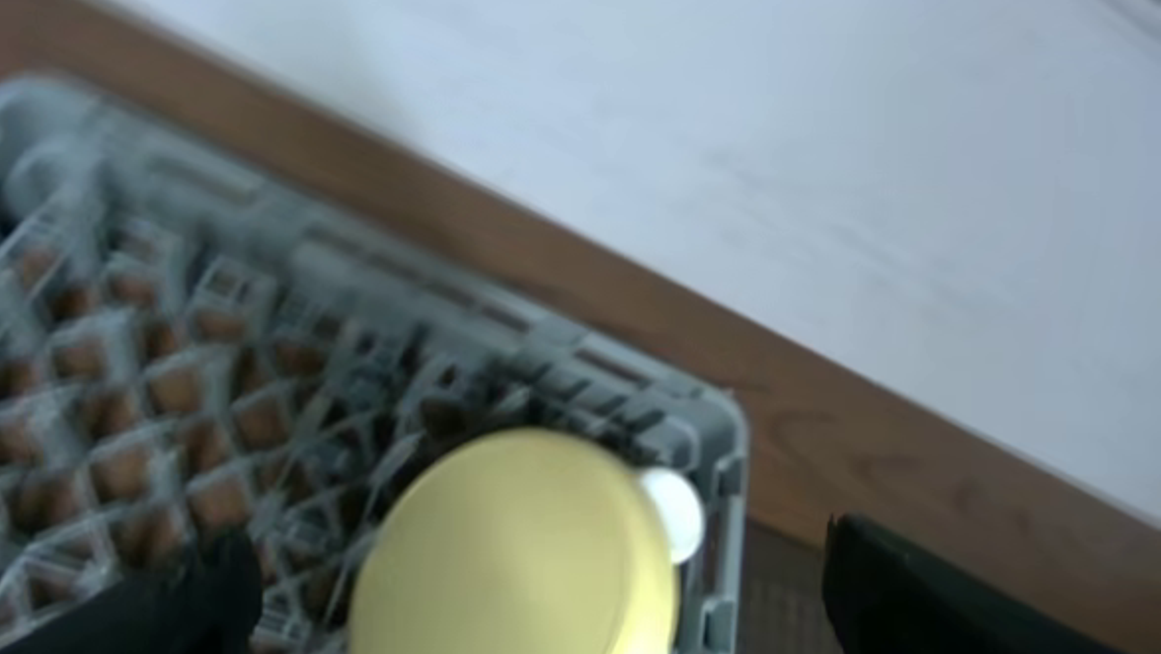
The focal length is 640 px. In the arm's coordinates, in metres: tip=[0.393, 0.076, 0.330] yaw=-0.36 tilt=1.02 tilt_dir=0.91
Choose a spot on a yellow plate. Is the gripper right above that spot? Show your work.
Yellow plate: at (518, 583)
Spot straight below the gripper: (276, 636)
Gap right in the image ≈ 0.094 m
Gap up in the image ≈ 0.023 m
Image right, in the arm's axes = (cos(yaw), sin(yaw)) = (cos(-0.36), sin(-0.36)) = (0.936, -0.352)
Image up, in the arm's axes = (-sin(yaw), cos(yaw)) = (0.352, 0.936)
Move = gap right * image right + gap up * image up = 0.094 * (0.936, -0.352) + 0.023 * (0.352, 0.936) = (0.096, -0.012) m
New position = tip + move = (0.393, 0.076) + (0.096, -0.012) = (0.489, 0.064) m
Length of the move = sqrt(0.096^2 + (-0.012)^2) = 0.097 m
Lined up (within 0.02 m)? 0.097 >= 0.02, so no
